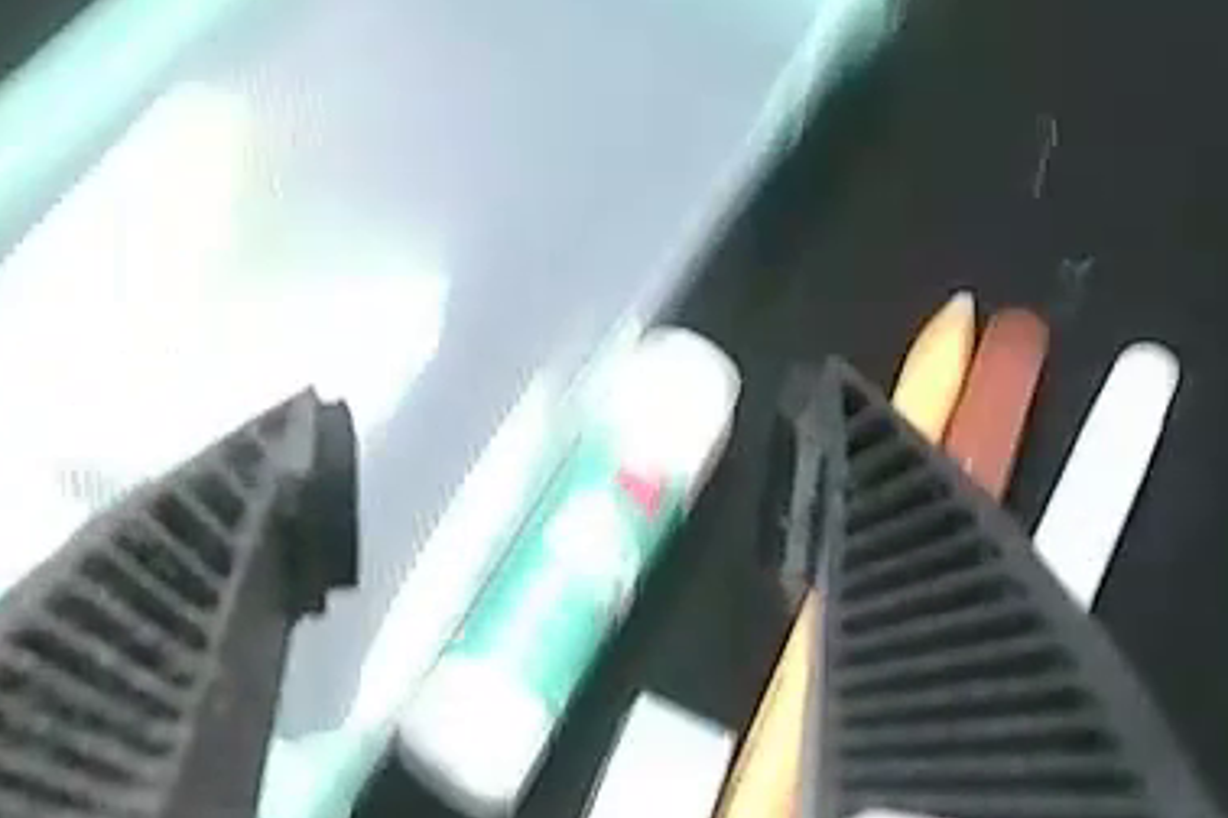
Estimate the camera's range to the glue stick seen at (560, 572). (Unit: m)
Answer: 0.249 metres
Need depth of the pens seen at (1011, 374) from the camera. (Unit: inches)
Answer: 10.8 inches
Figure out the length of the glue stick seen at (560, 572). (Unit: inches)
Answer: 3.7 inches
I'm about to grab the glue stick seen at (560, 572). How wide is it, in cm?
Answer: 2.1 centimetres
